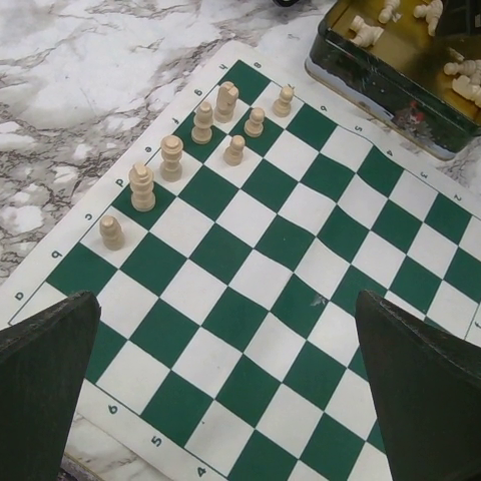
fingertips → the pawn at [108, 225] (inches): 7.0
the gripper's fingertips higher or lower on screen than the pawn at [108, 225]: lower
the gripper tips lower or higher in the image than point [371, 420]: higher
